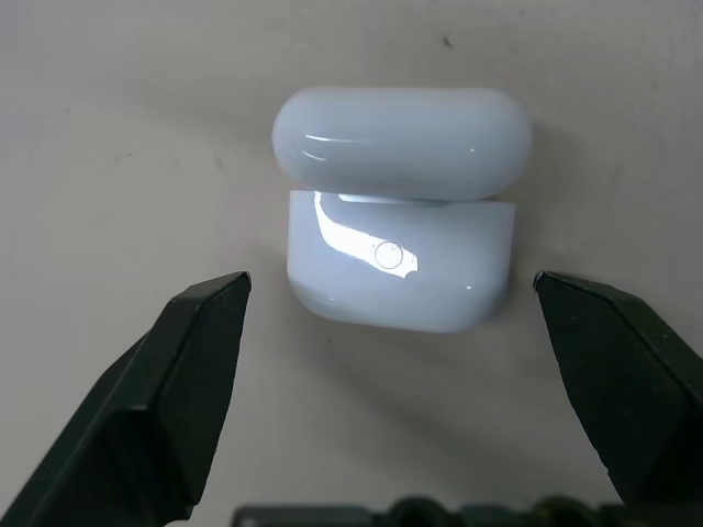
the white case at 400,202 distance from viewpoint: 8.9 cm
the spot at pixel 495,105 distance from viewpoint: 7.4 cm
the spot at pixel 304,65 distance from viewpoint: 10.2 cm
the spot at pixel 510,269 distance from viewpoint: 9.5 cm
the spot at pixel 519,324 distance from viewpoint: 9.5 cm
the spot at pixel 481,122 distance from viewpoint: 7.2 cm
